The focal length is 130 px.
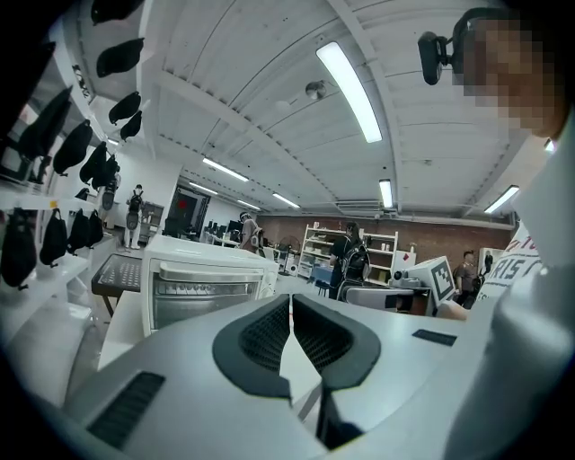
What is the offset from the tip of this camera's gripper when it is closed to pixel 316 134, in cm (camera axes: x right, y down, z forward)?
(45.2, -157.6, 180.3)

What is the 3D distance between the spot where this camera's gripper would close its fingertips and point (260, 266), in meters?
0.361

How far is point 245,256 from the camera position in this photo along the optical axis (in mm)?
483

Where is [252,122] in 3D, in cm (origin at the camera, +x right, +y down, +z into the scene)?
(-59.5, -174.5, 186.5)

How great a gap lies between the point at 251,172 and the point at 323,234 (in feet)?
10.110

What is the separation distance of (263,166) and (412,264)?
4.552m

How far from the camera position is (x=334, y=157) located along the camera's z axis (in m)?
2.370

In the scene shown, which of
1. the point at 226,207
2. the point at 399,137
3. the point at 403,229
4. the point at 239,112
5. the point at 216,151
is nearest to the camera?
the point at 399,137

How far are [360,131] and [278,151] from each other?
1477 mm

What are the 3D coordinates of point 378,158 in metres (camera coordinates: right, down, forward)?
(1.604, -1.241, 1.991)

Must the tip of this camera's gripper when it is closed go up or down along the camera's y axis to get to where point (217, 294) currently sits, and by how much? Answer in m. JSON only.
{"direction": "down", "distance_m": 0.157}

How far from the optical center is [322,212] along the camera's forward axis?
4.824m

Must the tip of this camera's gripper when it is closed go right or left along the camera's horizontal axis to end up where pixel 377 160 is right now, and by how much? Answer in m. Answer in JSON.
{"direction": "right", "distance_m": 1.612}

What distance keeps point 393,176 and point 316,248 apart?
3.125 m

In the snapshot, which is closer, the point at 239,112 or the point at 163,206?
the point at 239,112

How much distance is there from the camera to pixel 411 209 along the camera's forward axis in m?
3.135

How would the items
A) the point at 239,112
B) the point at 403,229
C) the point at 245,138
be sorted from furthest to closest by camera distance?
1. the point at 403,229
2. the point at 245,138
3. the point at 239,112

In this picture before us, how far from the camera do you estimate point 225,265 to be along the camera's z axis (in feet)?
1.184

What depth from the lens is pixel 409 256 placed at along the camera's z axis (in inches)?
107.89

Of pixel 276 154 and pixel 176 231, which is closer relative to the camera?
pixel 276 154

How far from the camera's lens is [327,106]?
4.448 feet

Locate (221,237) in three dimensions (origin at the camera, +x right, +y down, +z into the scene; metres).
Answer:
(-2.199, 0.305, 4.208)

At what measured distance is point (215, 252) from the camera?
1.316ft

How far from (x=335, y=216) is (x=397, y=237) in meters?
2.102

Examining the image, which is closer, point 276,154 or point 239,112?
point 239,112

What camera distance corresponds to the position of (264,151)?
2624 millimetres

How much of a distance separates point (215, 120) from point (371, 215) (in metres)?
4.587
